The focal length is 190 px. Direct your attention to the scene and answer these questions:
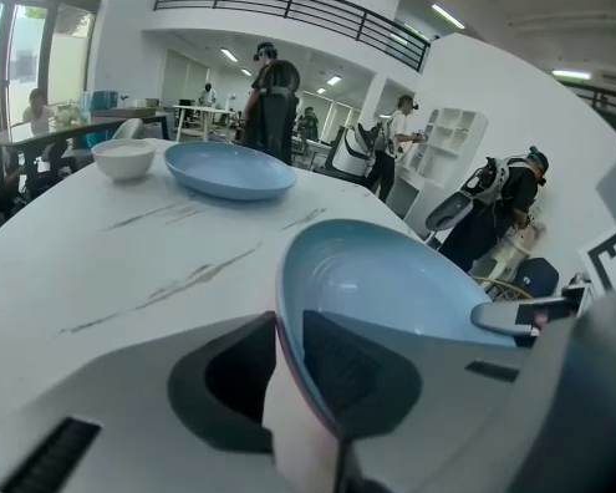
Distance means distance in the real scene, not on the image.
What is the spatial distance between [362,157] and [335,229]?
3.510 m

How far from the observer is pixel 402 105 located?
6.203ft

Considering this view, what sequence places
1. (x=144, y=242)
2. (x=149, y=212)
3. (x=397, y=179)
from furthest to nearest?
(x=397, y=179) > (x=149, y=212) > (x=144, y=242)

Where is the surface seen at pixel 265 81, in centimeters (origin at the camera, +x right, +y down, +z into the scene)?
(-19.7, -83.3, 71.6)

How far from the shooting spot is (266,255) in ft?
0.672

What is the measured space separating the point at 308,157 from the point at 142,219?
443.3 cm

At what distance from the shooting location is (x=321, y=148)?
12.647ft

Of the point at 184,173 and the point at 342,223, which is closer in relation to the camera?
the point at 342,223

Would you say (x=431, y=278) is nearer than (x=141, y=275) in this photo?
No

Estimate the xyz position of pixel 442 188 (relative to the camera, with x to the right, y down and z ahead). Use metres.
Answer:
(1.798, -0.708, 2.166)

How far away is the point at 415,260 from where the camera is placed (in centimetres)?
17.2

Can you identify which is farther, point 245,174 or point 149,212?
point 245,174

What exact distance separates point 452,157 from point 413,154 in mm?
758

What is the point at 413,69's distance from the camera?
2.726 m

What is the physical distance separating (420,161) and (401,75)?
2.070m

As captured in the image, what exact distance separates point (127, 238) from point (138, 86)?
5.597 metres

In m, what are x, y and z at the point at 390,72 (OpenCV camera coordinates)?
(1.772, -3.377, 2.701)

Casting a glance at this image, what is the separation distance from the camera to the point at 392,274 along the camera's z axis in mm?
167

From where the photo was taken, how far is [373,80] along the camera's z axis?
9.321 ft

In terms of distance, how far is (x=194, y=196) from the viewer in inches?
9.18

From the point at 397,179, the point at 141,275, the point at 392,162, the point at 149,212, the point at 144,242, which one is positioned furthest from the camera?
the point at 397,179

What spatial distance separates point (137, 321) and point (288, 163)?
0.949 meters

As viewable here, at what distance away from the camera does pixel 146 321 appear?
0.342 feet
